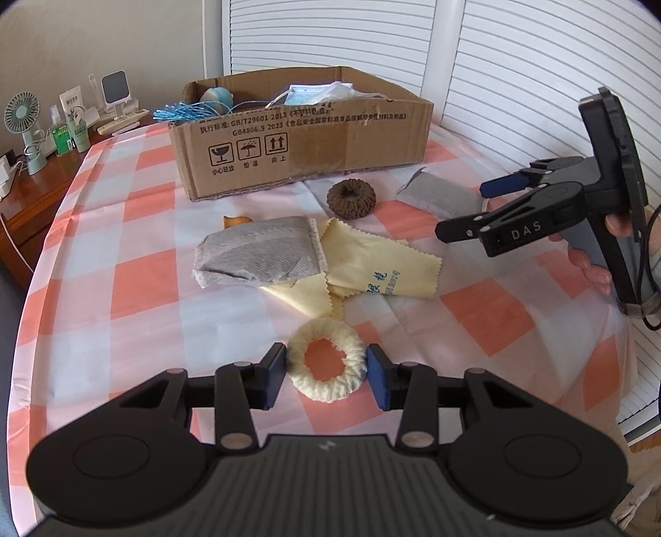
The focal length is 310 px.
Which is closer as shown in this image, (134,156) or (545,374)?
(545,374)

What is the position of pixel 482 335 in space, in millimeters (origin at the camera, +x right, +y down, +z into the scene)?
(100, 37, 179)

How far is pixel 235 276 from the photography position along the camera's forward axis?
7.39 inches

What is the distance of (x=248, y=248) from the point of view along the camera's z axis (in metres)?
0.194

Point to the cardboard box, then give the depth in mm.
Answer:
(306, 153), 266 mm

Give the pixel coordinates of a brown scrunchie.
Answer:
(351,198)

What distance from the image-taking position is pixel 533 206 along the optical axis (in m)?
0.164

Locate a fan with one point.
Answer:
(21, 120)

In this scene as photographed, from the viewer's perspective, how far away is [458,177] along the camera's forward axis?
0.314 m

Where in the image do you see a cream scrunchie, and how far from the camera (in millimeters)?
(326, 393), 138 millimeters

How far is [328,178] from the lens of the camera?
0.954 ft

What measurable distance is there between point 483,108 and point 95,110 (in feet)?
3.018

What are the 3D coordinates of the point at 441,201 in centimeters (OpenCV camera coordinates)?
(10.5, -7.0, 26.5)

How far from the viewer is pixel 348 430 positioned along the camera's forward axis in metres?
0.140

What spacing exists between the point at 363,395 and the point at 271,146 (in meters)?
0.212

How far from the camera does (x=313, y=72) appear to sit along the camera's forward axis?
0.414 metres

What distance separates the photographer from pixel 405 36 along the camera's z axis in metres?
0.447

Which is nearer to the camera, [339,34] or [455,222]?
[455,222]

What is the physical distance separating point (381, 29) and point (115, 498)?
708 millimetres

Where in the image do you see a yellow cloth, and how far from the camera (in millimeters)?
(372, 264), 212 millimeters

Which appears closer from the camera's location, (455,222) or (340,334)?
(340,334)

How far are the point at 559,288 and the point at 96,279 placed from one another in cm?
38.2
